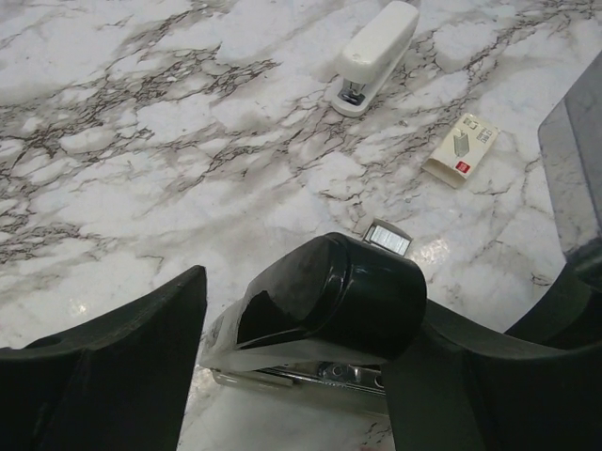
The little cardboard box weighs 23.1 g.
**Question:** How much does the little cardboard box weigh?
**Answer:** 23.1 g

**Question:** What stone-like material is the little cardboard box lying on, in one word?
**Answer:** marble

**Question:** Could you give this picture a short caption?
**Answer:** Robot gripper at work with staplers

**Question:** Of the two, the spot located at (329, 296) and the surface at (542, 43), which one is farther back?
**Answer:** the surface at (542, 43)

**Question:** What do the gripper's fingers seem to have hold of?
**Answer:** a black-topped stapler

